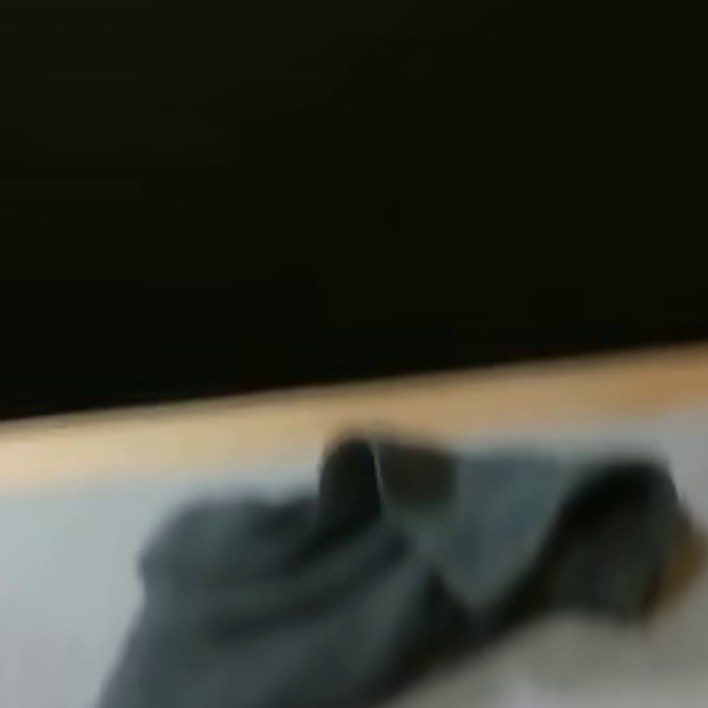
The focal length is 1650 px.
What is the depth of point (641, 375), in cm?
84.8
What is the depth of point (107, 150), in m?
1.248
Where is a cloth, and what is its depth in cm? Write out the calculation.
Position in the image: (294, 611)
Edges: (121, 662), (659, 468)
Span in pixels = √((659 - 121)² + (662 - 468)²) = 572 px
Physical span ≈ 24.8 cm
Distance from the camera = focal length · physical span / span in pixels = 1650 · 24.8 / 572 = 71.5 cm
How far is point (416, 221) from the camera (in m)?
1.227
